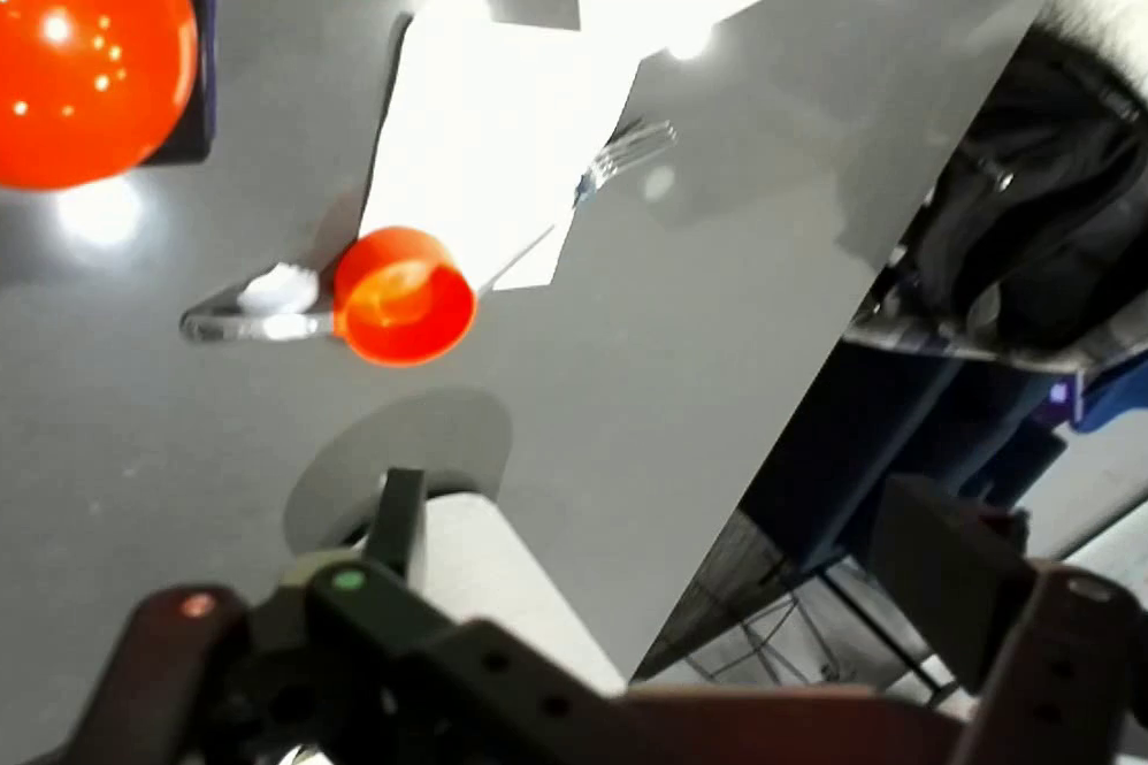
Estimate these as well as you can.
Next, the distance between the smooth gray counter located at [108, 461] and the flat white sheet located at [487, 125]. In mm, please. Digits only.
271

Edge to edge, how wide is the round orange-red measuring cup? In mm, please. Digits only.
72

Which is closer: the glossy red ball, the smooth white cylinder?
glossy red ball

